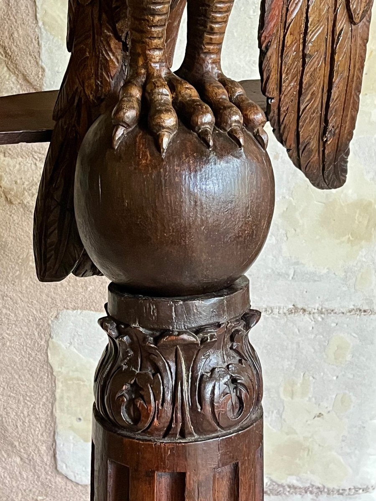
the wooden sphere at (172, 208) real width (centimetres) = 22.8
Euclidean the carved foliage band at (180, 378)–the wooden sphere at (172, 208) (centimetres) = 21.9
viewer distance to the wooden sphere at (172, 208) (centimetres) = 114.7
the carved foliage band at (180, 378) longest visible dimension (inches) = 8.1
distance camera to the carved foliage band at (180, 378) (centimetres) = 122.5
